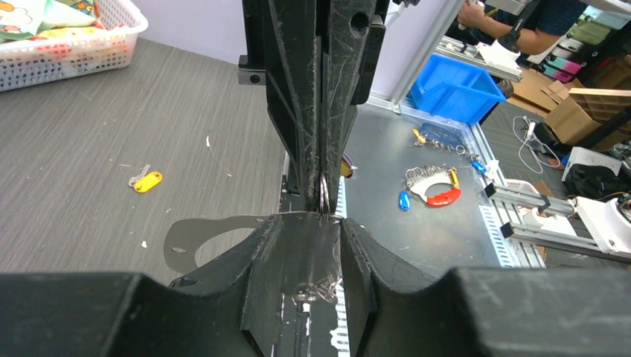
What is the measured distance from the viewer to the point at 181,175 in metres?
0.555

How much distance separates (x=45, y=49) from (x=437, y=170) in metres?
0.804

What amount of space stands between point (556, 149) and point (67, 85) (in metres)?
3.510

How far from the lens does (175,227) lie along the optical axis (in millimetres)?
494

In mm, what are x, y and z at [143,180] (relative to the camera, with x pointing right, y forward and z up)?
(-281, 523, 0)

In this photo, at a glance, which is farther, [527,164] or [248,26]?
[527,164]

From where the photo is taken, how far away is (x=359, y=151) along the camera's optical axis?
73.8 centimetres

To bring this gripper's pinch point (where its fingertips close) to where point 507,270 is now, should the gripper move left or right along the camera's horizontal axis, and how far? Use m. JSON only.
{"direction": "right", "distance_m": 0.023}

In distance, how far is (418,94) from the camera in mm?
922

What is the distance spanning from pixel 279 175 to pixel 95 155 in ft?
1.021

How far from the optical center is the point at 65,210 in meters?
0.459

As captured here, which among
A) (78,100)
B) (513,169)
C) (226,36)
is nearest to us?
(78,100)

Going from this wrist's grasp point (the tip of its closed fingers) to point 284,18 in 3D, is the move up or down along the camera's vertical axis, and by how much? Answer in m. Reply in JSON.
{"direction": "up", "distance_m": 0.082}

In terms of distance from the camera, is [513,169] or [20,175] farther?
[513,169]

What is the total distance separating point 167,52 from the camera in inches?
29.61

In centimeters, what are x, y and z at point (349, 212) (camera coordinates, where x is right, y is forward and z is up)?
(6.5, 61.8, -6.1)

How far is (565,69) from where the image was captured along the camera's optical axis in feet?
13.517

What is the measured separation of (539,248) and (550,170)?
2424mm

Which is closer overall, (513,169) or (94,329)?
(94,329)

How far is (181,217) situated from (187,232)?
0.029 meters

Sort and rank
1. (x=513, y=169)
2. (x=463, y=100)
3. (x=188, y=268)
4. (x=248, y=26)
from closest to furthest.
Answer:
(x=248, y=26) → (x=188, y=268) → (x=463, y=100) → (x=513, y=169)

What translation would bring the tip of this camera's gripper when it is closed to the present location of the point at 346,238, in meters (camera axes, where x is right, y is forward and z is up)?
(0.014, -0.033, -0.003)

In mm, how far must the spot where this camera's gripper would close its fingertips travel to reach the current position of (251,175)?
468

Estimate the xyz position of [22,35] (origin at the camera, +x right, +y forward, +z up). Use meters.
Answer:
(-0.493, 0.537, 0.245)

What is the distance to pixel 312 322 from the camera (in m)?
0.467

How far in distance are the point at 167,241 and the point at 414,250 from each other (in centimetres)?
43.0

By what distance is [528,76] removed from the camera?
3.989m
